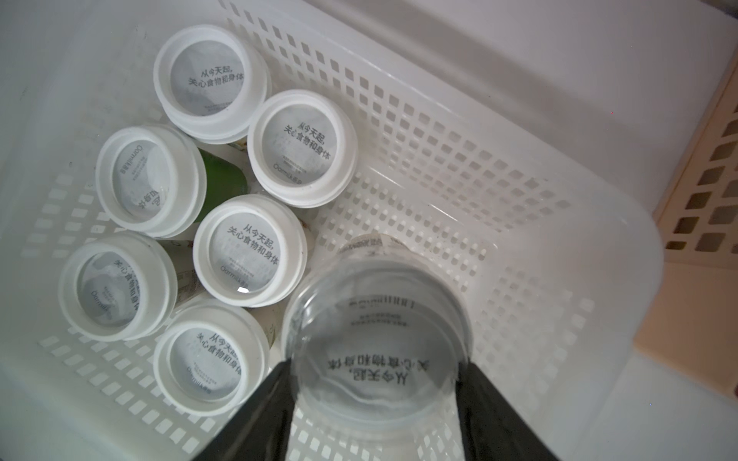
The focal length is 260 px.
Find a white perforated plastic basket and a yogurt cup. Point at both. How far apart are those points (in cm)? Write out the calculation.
White perforated plastic basket: pixel (588, 276), depth ≈ 15.2 cm
Yogurt cup: pixel (127, 277), depth ≈ 18.2 cm
Gap across the image ≈ 30.0 cm
Depth gap = 18.2 - 15.2 = 3.0 cm
Total distance = √(gap across the image² + depth gap²) = √(30.0² + 3.0²) = 30.1 cm
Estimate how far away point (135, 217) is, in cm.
17.4
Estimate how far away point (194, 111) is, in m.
0.17
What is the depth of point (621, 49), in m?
0.23
